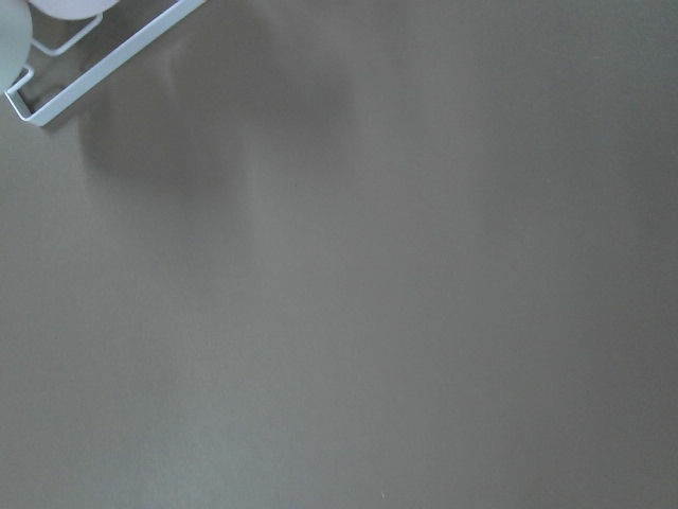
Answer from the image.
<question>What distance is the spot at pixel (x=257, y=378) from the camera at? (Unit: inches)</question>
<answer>about 12.5 inches</answer>
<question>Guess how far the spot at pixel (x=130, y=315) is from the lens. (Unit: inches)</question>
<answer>about 12.9 inches</answer>
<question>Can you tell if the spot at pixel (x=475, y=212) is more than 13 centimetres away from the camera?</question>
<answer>yes</answer>
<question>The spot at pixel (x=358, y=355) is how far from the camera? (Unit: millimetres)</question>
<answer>about 310 millimetres</answer>
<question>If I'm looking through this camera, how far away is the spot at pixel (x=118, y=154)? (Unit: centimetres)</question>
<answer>about 32.9 centimetres</answer>
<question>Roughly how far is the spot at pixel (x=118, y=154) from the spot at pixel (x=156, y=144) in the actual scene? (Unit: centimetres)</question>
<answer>about 2.7 centimetres</answer>
